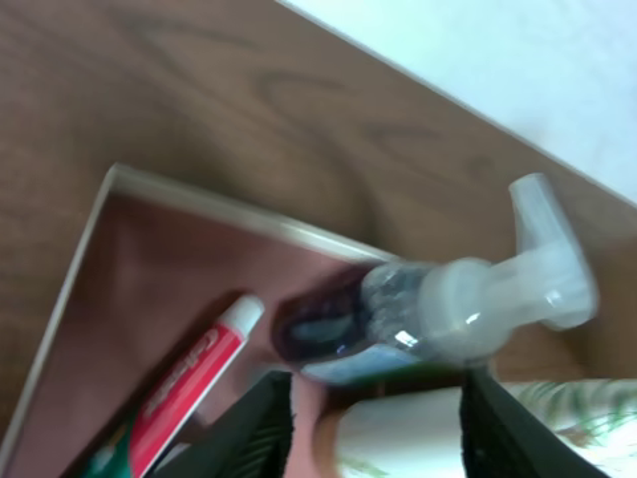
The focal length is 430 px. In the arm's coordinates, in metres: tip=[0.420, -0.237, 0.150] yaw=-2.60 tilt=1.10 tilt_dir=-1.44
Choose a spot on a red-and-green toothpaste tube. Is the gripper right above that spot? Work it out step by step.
Red-and-green toothpaste tube: pixel (122, 460)
Spot straight below the gripper: (175, 431)
Offset right in the image ~ -0.018 m
Offset up in the image ~ -0.012 m
Image right, in the arm's axes = (cos(yaw), sin(yaw)) = (cos(-2.60), sin(-2.60)) = (-0.857, -0.516)
Image up, in the arm's axes = (-sin(yaw), cos(yaw)) = (0.516, -0.857)
Move = offset right * image right + offset up * image up = -0.018 * (-0.857, -0.516) + (-0.012) * (0.516, -0.857) = (0.009, 0.020) m
Goal = tip + move = (0.420, -0.237) + (0.009, 0.020) = (0.429, -0.217) m
Distance to move = sqrt(0.009**2 + 0.020**2) = 0.022 m
Lined up (within 0.02 m)? 0.022 >= 0.02, so no
